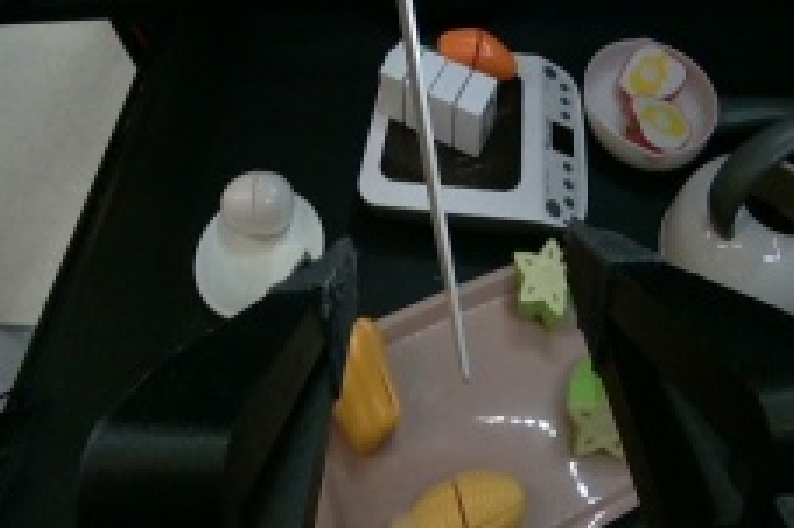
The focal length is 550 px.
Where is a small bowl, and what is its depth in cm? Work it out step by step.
Position in the image: (701, 103)
Edge pixels: (585, 104), (715, 104)
Size in pixels = 715 - 585 = 130 px
Physical size ~ 12.6 cm
Depth = focal length * physical size / size in pixels = 550 * 12.6 / 130 = 53.3 cm
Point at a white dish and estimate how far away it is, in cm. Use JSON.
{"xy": [232, 270], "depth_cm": 44.1}
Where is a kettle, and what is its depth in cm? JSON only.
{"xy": [750, 222], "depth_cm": 40.9}
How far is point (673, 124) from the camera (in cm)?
53.1
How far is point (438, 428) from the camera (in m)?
0.383
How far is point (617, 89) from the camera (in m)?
0.577
